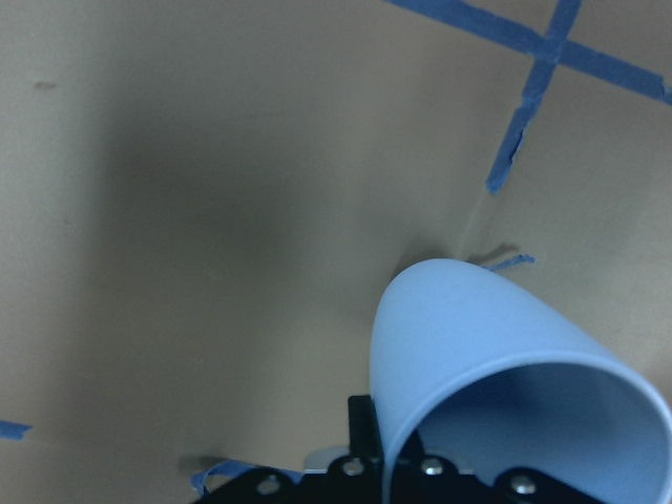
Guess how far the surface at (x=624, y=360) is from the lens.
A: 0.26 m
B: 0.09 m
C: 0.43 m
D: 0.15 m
A
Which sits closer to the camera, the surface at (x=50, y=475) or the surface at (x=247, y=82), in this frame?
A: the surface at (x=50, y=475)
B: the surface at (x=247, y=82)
B
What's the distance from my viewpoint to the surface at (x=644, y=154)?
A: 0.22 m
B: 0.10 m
A
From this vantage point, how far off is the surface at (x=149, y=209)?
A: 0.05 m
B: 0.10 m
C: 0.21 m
C
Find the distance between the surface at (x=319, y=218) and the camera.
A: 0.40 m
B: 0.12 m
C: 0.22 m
C
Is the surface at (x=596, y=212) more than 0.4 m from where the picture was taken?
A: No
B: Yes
A
